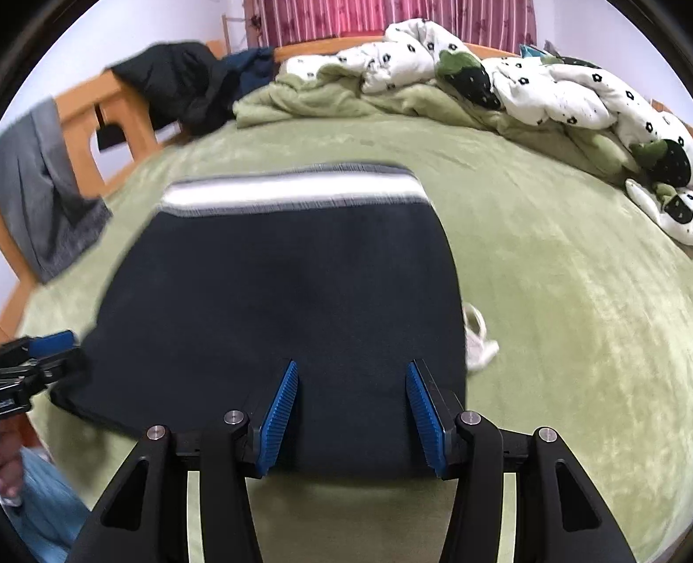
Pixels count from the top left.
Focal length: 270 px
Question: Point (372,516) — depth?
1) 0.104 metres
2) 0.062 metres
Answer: 1

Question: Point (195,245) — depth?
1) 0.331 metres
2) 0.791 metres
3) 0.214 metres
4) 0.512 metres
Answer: 3

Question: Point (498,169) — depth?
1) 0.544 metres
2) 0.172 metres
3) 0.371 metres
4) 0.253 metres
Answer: 3

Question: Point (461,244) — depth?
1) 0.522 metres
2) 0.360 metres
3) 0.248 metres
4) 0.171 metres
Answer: 3

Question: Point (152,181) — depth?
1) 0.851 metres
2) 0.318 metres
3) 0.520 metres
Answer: 3

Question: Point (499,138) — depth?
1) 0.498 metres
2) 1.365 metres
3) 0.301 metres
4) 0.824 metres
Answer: 1

